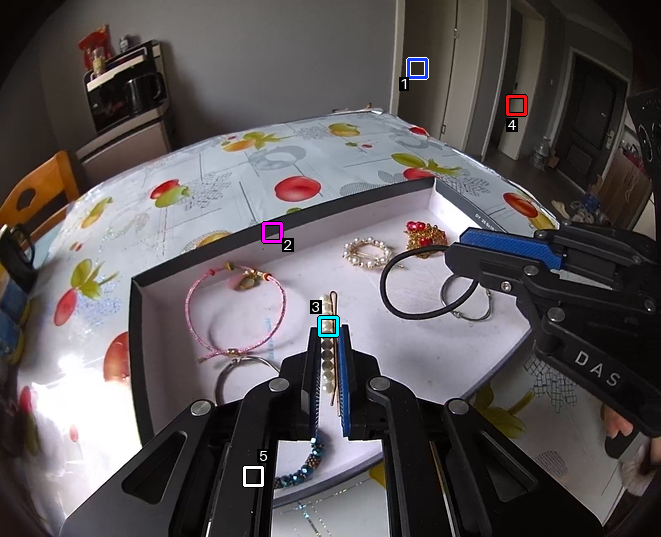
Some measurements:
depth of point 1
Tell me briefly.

It's 144.1 centimeters away.

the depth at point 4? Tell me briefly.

About 186.8 centimeters.

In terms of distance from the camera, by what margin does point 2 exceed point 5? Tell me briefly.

by 14.8 centimeters

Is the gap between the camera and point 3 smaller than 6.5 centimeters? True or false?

False

